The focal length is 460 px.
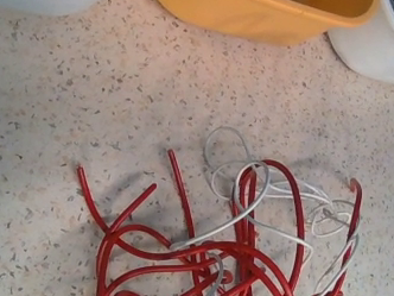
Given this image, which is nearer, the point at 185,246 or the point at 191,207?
the point at 185,246

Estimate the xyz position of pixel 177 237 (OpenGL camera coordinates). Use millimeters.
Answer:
(-11, -48, -256)

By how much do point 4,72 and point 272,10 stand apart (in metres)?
0.145

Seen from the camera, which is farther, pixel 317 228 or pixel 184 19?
pixel 317 228

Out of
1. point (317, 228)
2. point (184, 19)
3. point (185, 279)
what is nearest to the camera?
point (185, 279)

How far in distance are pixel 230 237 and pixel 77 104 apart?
0.379 feet

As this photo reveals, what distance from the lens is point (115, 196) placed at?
0.241m

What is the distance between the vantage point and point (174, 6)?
0.899 ft

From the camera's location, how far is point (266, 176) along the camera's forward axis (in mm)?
283

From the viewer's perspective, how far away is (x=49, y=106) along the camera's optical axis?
0.232 m

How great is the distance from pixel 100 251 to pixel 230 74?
0.479ft

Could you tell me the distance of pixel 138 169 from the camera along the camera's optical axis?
0.827 feet

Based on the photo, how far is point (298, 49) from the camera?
0.348 m

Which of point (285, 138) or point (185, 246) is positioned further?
point (285, 138)

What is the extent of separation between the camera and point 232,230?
0.275 m

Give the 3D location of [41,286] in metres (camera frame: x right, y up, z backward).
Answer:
(-0.071, -0.063, -0.212)

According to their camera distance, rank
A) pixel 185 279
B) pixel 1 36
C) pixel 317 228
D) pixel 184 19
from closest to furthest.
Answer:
pixel 1 36 → pixel 185 279 → pixel 184 19 → pixel 317 228

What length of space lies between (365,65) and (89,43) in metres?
0.218

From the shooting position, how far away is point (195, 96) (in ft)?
0.933

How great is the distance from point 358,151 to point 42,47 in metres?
0.245

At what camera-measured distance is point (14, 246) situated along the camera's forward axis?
0.687 ft

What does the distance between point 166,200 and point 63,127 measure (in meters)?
0.068

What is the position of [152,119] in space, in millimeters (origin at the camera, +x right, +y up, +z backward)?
(-25, 16, -264)
